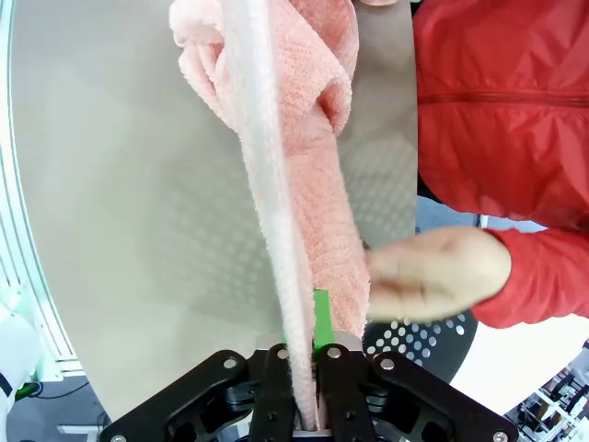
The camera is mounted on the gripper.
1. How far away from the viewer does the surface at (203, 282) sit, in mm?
462 mm
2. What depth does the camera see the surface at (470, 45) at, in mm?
343 mm
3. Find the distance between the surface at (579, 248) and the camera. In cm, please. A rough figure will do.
28 cm
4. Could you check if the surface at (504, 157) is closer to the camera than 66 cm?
yes
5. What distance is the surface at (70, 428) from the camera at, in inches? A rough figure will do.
56 in
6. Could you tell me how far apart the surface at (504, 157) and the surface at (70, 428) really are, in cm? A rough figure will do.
237 cm
